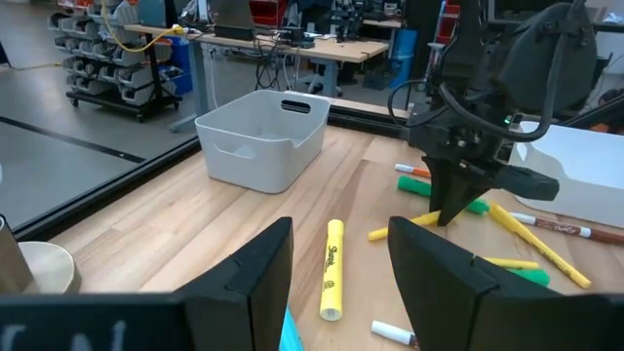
Q: how far left-right is the yellow Sharpie-labelled marker located at (x=427, y=218) relative to the hand
Answer in cm.
A: About 12.5 cm right.
Q: Report the depth value at the white cap located at (x=384, y=330). Answer in cm.
A: It's about 25.5 cm away.
Q: Tool tip moves 10 cm along its heading. Still short of the yellow Sharpie-labelled marker located at (x=427, y=218) afterwards? True or false?
A: True
Q: how much up/down does the arm need to go, in the gripper's frame, to face the white cap located at (x=384, y=330) straight on
Answer in cm.
A: A correction of 14.7 cm down.
Q: How much lateral travel brings the tool tip in line with the white cap located at (x=384, y=330)? Answer in cm.
A: 4.6 cm right, more or less.
